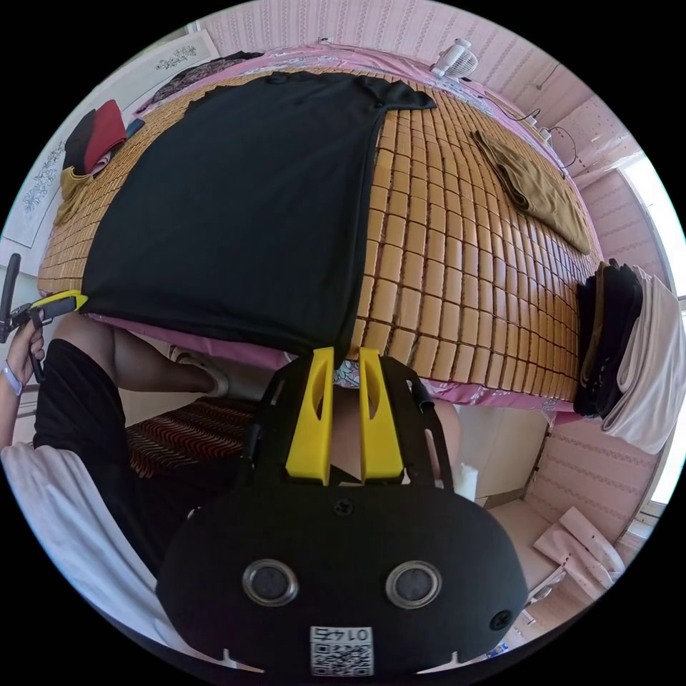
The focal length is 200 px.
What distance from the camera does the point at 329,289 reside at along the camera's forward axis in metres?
0.17

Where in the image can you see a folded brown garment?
(536, 189)

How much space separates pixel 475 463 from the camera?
0.81 m

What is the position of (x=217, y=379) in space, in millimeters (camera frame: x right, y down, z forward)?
(-447, 105, 615)

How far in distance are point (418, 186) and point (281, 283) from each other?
8.23 inches

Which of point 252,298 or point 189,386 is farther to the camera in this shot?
point 189,386

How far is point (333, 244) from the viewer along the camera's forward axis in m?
0.17

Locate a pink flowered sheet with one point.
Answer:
(457, 391)

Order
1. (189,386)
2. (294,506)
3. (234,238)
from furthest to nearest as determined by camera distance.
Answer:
(189,386), (234,238), (294,506)

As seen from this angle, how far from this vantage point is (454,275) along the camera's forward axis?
0.19 meters

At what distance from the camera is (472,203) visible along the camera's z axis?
0.646 ft

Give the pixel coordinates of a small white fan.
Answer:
[455,57]

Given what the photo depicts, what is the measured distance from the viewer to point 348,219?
0.17m

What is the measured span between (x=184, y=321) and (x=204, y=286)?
43mm

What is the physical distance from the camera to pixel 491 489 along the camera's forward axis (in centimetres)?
80.9

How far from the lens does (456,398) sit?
0.22 metres

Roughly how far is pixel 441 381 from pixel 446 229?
0.575 ft

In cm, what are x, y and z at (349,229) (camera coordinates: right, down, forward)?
(0.4, -11.2, 17.0)

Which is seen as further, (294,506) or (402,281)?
(402,281)

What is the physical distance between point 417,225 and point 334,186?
100 mm
